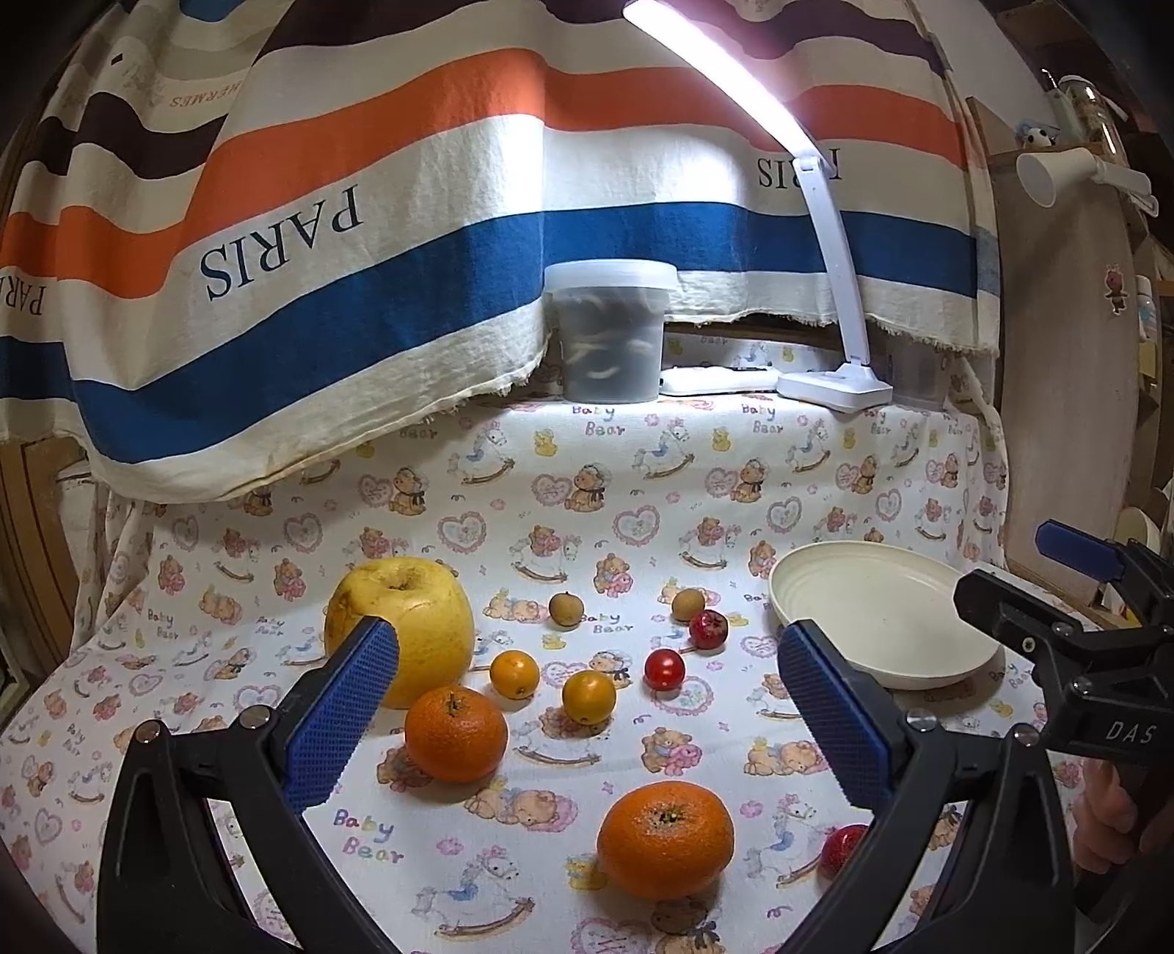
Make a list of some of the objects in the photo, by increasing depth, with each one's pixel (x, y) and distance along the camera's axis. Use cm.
- yellow pear: [430, 613], 21.6 cm
- red cherry tomato: [664, 668], 24.1 cm
- red cherry tomato: [708, 630], 27.4 cm
- cream plate: [890, 611], 28.4 cm
- small brown longan: [566, 609], 30.5 cm
- small brown longan: [686, 604], 30.8 cm
- translucent plastic container: [609, 314], 31.1 cm
- white power strip: [675, 381], 36.9 cm
- translucent plastic container: [916, 371], 38.0 cm

